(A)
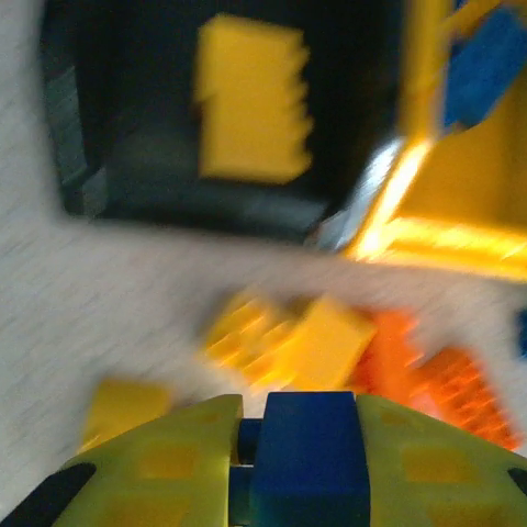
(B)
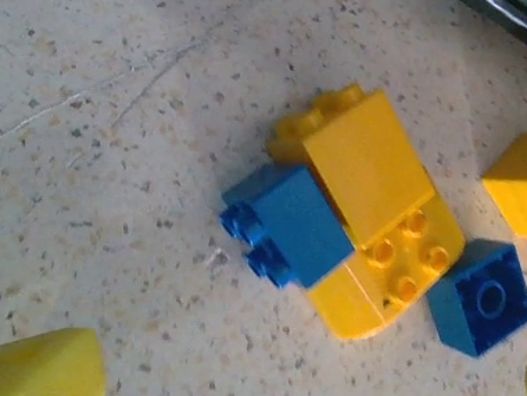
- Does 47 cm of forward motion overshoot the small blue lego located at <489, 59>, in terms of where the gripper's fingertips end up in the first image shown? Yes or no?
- yes
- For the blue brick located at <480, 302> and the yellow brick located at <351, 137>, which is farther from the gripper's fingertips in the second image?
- the blue brick
